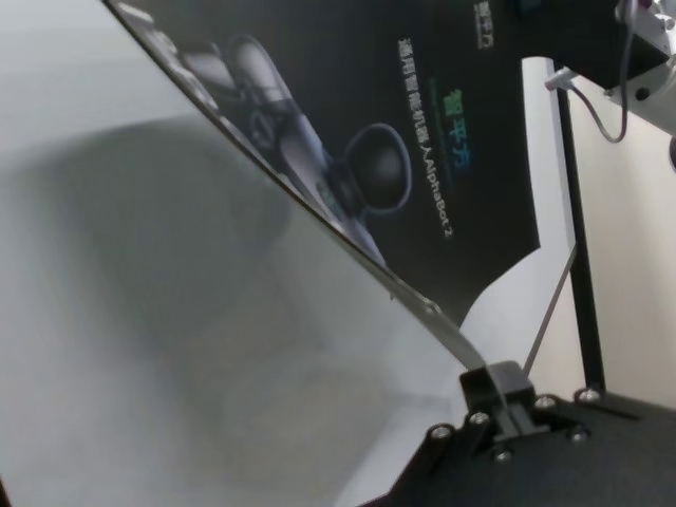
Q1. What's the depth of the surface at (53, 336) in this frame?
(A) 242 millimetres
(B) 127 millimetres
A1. (A)

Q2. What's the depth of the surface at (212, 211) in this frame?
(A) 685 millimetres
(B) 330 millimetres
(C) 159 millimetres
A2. (B)

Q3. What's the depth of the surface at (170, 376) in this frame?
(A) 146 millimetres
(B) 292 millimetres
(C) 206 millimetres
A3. (B)

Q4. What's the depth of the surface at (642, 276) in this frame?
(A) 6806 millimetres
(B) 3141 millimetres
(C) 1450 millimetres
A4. (C)

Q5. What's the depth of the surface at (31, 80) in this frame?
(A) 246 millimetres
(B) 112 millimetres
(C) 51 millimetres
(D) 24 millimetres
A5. (A)

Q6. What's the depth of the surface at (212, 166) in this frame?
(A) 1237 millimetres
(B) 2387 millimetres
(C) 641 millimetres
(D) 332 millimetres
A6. (D)

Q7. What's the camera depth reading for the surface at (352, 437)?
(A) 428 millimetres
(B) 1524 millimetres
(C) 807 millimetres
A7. (A)

